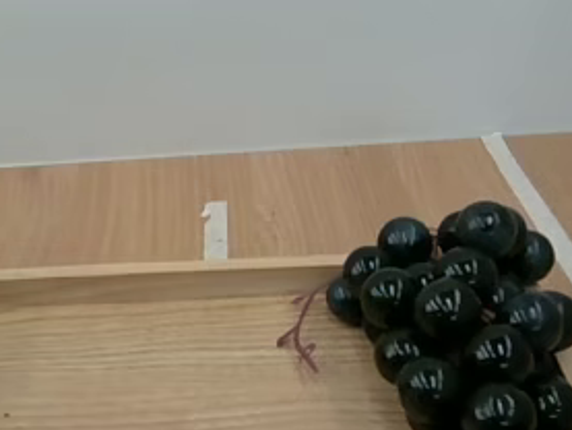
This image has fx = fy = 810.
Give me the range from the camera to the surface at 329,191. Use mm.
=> ~448 mm
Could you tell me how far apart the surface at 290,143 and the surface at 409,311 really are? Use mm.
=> ~233 mm
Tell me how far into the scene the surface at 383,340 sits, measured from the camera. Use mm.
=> ~275 mm
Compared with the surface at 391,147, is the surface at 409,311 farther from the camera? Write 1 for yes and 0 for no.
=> 0
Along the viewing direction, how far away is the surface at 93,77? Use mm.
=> ~460 mm
